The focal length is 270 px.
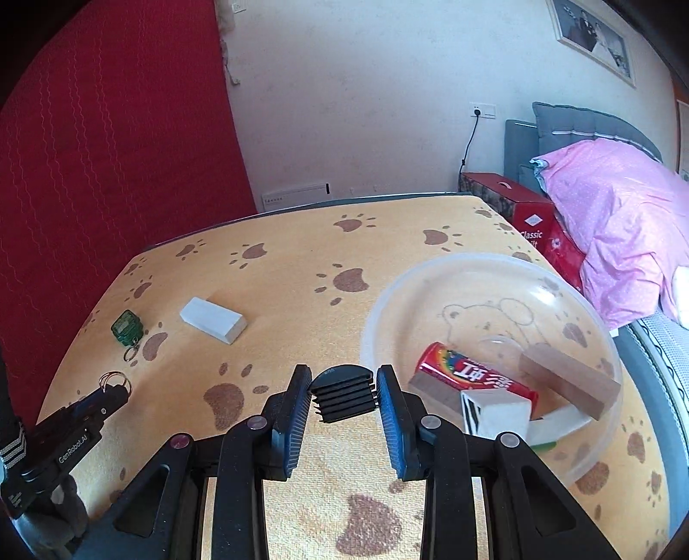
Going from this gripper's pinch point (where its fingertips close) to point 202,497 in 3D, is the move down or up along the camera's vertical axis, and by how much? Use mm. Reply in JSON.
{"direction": "down", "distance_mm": 21}

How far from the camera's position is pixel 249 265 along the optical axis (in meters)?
0.343

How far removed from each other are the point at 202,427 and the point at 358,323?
168mm

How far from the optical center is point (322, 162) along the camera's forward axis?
1345 mm

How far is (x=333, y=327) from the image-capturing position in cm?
24.4

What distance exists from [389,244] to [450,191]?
1349 millimetres

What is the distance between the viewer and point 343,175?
1.395 metres

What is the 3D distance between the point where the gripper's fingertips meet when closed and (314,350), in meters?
0.102

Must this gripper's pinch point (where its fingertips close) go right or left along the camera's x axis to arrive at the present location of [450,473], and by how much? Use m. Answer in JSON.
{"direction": "right", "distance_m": 0.026}

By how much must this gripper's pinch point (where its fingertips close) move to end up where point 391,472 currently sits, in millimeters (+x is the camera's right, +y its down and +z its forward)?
(28, 72, 15)

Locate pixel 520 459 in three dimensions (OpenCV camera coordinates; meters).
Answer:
(0.050, 0.044, 0.054)

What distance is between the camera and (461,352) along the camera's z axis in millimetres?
205

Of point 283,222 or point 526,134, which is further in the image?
point 526,134

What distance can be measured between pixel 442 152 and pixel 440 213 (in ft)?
3.916

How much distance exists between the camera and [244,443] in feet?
0.217

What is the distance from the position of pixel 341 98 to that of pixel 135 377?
1.487 meters

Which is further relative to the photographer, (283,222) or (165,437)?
(283,222)

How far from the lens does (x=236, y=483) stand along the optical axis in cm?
5.1

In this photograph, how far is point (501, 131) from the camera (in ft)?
3.730

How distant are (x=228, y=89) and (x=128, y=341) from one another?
4.947 feet

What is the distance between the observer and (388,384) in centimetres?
10.0

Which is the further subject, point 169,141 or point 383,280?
point 169,141

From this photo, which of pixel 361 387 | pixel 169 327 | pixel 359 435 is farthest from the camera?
pixel 169 327

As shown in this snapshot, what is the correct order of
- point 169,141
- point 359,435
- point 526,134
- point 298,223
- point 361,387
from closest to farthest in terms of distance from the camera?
point 361,387 → point 359,435 → point 298,223 → point 169,141 → point 526,134

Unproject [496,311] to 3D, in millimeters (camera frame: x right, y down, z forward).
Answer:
(148, 7, 232)

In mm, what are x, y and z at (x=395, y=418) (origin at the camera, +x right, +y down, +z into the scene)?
(16, 37, 80)

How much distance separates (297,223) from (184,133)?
0.766m
